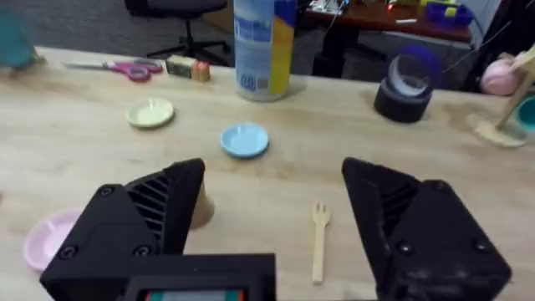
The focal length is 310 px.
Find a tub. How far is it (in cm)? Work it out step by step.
Location: (264, 46)
Endpoints: (233, 51), (292, 51)
Size in pixels = 292 − 233 = 59 px
Real size ≈ 10.5 cm
Depth = focal length × real size / size in pixels = 310 × 10.5 / 59 = 55.2 cm
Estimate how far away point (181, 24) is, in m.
2.797
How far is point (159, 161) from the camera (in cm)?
46.5
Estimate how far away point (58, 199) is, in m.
0.406
